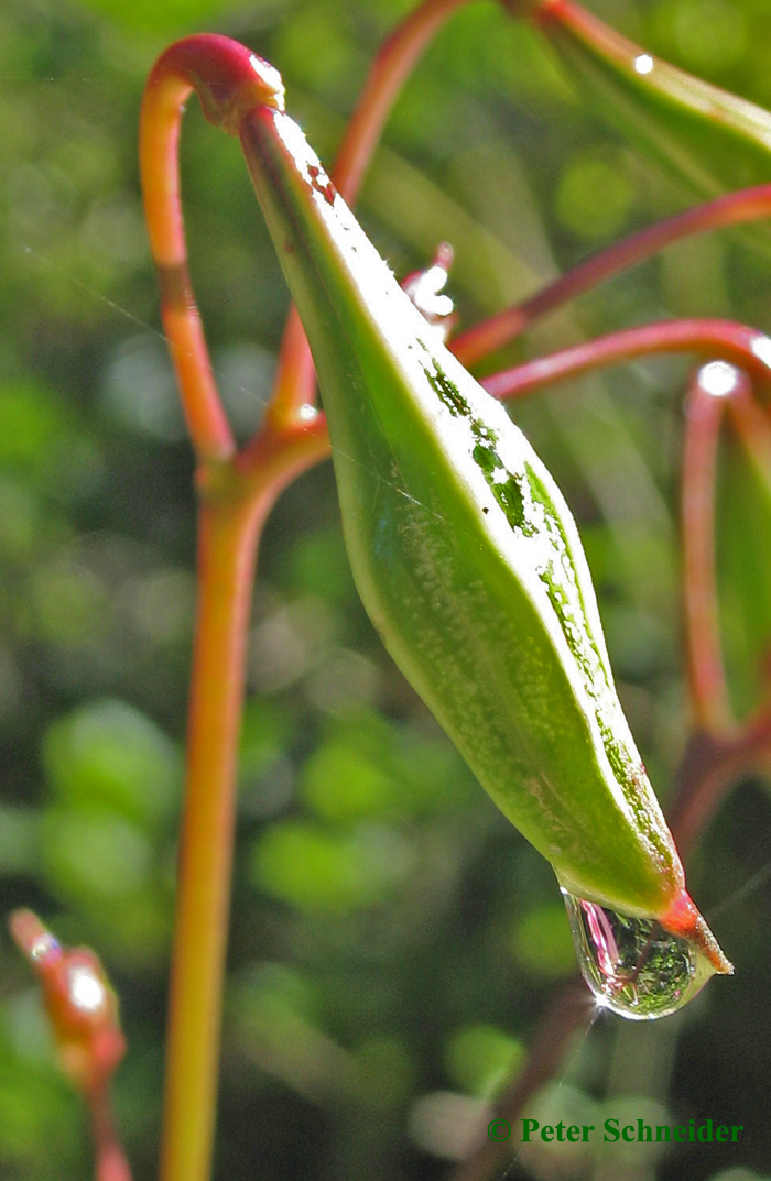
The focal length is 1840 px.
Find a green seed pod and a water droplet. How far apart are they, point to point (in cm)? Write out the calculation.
Green seed pod: at (475, 571), depth ≈ 4.3 cm
Water droplet: at (633, 961), depth ≈ 4.6 cm
Gap in the image plane ≈ 1.0 cm
Depth gap = 4.6 − 4.3 = 0.3 cm
Straight-line distance = √(gap in the image plane² + depth gap²) = √(1.0² + 0.3²) = 1.0 cm
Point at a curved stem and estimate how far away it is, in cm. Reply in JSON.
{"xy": [175, 261], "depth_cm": 5.5}
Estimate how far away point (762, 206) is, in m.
0.06
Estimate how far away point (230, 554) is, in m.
0.06
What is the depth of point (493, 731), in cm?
4.2
